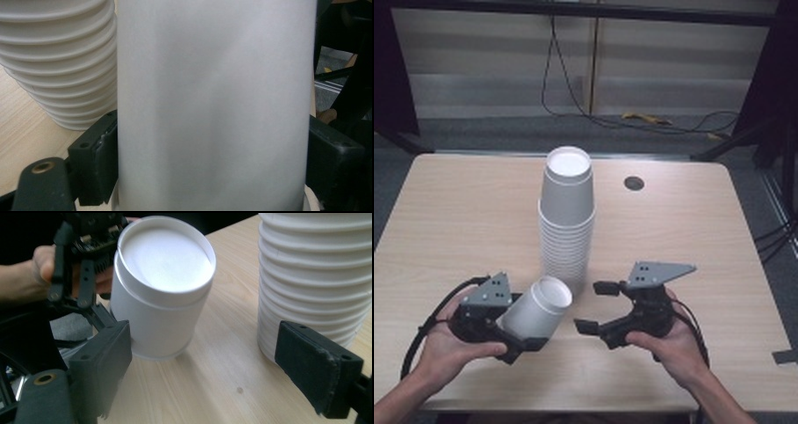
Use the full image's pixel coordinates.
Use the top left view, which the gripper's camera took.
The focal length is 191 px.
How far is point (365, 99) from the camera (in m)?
0.35
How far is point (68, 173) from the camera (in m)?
0.07
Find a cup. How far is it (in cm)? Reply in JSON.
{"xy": [215, 105], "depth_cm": 5.4}
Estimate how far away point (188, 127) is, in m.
0.06
